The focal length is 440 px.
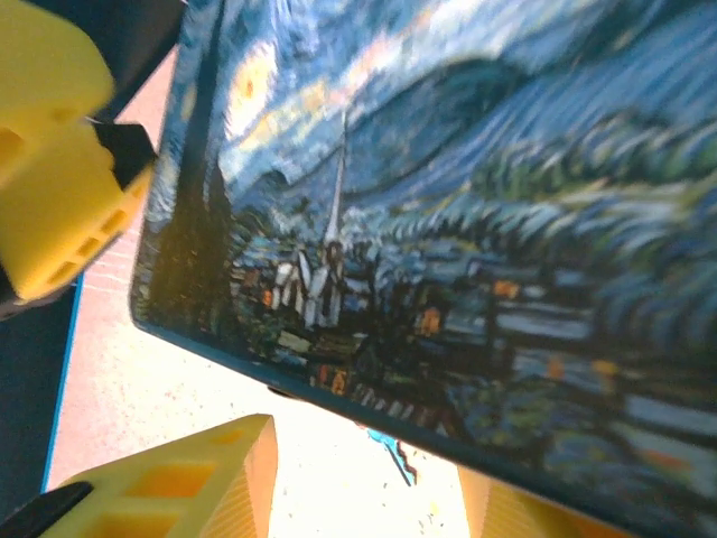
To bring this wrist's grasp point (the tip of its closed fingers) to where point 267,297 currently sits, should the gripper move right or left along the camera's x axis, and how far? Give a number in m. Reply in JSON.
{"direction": "left", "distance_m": 0.018}

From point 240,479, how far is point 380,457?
8.9 centimetres

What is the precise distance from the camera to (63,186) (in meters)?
0.14

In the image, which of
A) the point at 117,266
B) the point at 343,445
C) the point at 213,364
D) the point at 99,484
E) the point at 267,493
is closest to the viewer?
the point at 99,484

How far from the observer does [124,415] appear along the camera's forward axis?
1.124ft

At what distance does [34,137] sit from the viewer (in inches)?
3.49

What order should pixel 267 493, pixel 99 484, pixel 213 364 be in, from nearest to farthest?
pixel 99 484 < pixel 267 493 < pixel 213 364

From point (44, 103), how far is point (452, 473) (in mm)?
135

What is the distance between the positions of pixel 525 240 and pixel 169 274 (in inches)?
3.74

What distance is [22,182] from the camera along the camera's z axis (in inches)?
5.27

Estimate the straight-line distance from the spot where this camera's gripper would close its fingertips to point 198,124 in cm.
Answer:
8.9

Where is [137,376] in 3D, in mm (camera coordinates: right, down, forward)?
(-173, 79, 338)

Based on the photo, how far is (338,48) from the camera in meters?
0.07

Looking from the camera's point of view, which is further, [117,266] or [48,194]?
[117,266]

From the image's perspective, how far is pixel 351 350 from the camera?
60mm

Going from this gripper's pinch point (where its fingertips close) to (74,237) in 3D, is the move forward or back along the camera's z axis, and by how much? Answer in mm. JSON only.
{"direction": "forward", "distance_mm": 43}

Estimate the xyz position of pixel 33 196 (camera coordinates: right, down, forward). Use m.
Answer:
(-0.101, -0.024, 0.134)

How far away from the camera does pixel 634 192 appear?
3.9cm

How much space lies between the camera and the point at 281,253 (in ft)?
0.25

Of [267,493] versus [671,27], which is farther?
[267,493]

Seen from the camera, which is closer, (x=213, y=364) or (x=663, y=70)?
(x=663, y=70)

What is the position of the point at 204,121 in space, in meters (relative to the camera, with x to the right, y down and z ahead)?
(-0.040, -0.039, 0.113)

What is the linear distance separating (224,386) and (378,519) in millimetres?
122

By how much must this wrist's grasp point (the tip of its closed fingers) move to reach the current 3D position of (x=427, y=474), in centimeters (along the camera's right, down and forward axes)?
(1.9, 2.8, 4.2)

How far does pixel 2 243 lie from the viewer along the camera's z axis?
0.432 ft

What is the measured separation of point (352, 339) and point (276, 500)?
15.8cm
